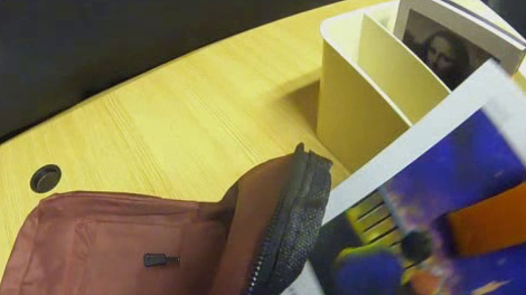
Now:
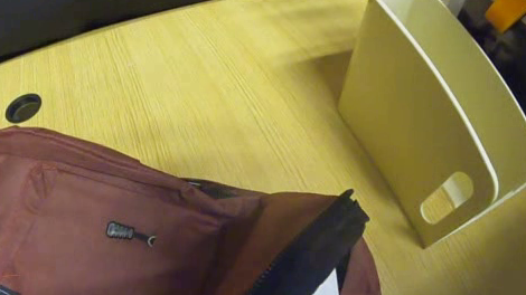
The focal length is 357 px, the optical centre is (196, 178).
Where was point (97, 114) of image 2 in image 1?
[114, 172]
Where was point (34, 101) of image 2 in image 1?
[53, 171]
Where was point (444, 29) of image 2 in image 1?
[390, 53]
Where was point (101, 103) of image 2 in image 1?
[114, 161]
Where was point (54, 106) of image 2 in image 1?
[73, 174]
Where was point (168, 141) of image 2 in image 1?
[180, 186]
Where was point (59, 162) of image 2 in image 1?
[97, 214]
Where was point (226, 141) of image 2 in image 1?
[228, 179]
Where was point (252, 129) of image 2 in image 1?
[247, 165]
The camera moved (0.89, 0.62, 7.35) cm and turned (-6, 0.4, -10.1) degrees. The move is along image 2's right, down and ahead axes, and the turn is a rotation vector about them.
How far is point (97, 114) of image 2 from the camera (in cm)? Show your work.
In image 1: (114, 172)
Lens distortion: too large to triangulate
Depth by eye ≈ 43.6 cm
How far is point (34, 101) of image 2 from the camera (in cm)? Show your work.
In image 1: (53, 171)
Lens distortion: too large to triangulate
Depth by eye ≈ 45.9 cm
